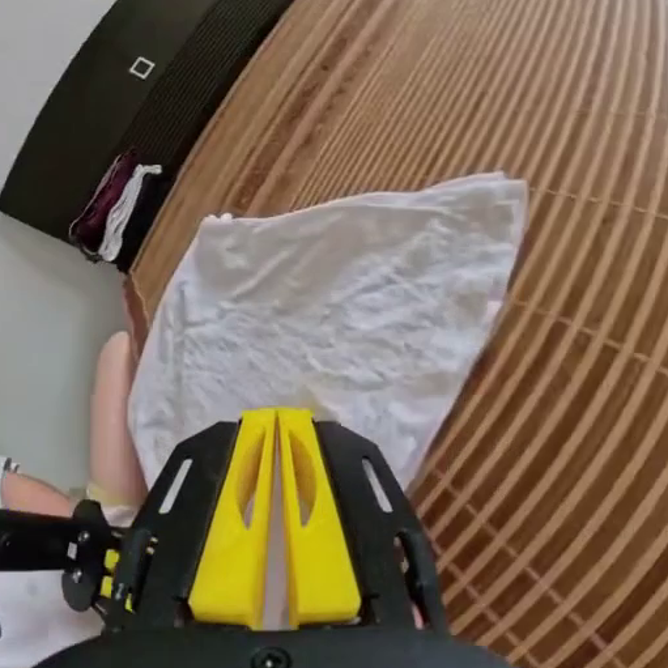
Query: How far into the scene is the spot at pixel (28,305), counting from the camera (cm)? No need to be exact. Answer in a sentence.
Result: The distance between the lens and the spot at pixel (28,305) is 141cm.
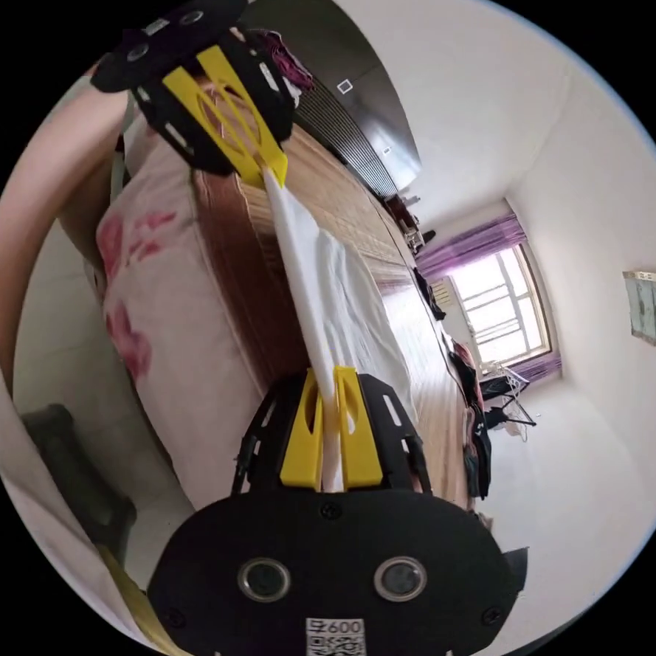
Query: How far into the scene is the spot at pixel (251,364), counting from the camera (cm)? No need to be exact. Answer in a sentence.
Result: The distance between the lens and the spot at pixel (251,364) is 20cm.
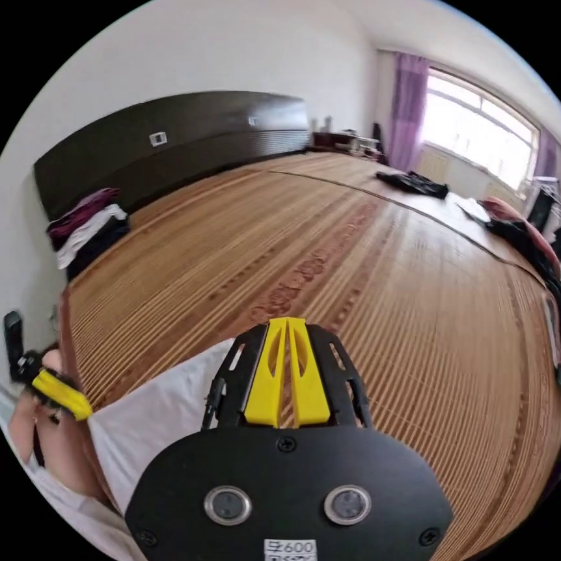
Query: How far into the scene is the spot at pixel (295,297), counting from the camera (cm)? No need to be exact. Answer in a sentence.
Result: The distance between the lens and the spot at pixel (295,297) is 36cm.
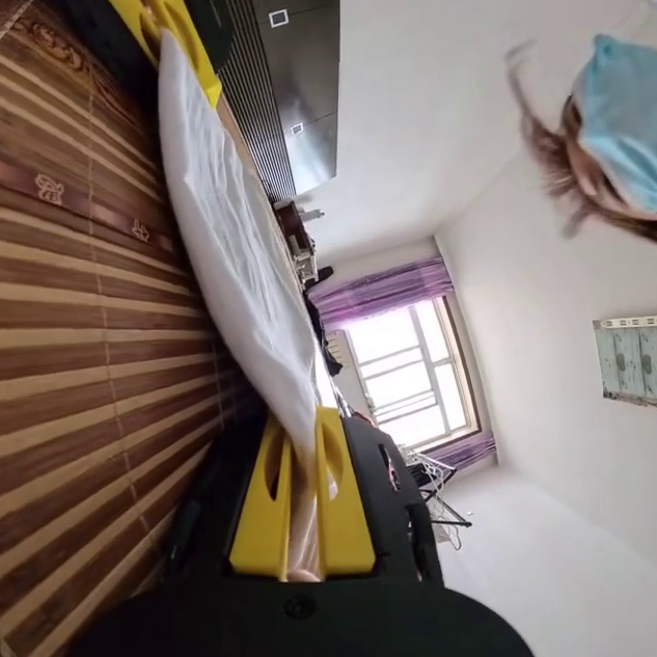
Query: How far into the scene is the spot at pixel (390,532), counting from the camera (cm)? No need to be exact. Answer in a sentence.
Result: The distance between the lens and the spot at pixel (390,532) is 6cm.
